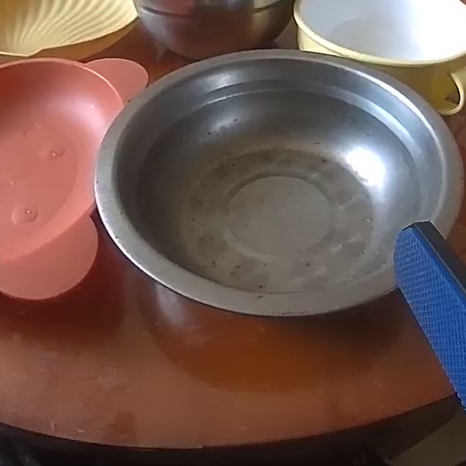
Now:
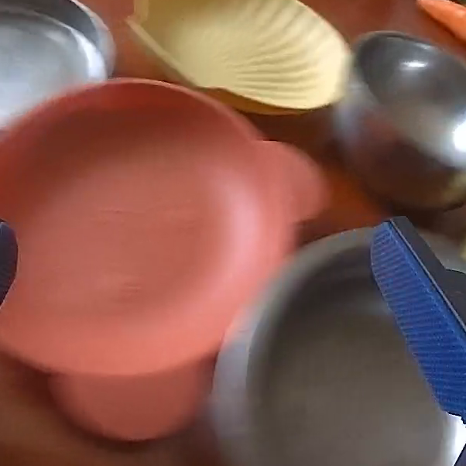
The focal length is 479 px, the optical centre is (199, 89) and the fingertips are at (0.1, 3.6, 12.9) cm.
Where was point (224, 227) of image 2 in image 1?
[83, 136]
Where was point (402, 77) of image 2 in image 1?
out of view
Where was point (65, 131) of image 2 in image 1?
out of view
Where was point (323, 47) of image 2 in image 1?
out of view
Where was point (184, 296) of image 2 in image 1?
[70, 194]
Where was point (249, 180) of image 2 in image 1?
[88, 96]
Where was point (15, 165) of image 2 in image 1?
out of view
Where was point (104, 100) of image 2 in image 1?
out of view
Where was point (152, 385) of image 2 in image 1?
[56, 252]
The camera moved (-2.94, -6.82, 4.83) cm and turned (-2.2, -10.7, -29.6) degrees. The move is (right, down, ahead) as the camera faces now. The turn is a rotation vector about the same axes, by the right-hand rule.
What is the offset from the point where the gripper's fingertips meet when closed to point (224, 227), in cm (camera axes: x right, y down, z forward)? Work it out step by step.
Same point in image 1: (83, 136)
Lens distortion: small
Corrected for the turn = (83, 136) rotated by (2.2, 10.7, 29.6) degrees = (168, 78)
Shift in y = 78 - 227 = -149 px
Pixels from centre = 78 - 89 = -11 px
Depth = (focal length * move down - pixels from centre * move ahead) / shift = (479 * (-6.82) - (-11) * 4.83) / (-149) = (-3266.78 - (-53.13)) / (-149) = -3213.65 / (-149) = 21.6 cm
Right of the camera: about 1.2 cm
Down from the camera: about 6.4 cm
Offset = (right, down, depth) - fingertips = (1.2, 6.4, 21.6) - (0.1, 3.6, 12.9) = (1.1, 2.8, 8.7) cm
Would closing now pinch that exact spot? no
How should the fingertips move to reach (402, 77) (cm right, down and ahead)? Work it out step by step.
Same point in image 1: out of view, so can't triangulate
Depth by eye: about 28.2 cm
Right of the camera: about 12.8 cm
Down from the camera: about -0.8 cm
Offset = (right, down, depth) - fingertips = (12.8, -0.8, 28.2) - (0.1, 3.6, 12.9) = (12.7, -4.4, 15.3) cm
Would closing now pinch that exact spot? no
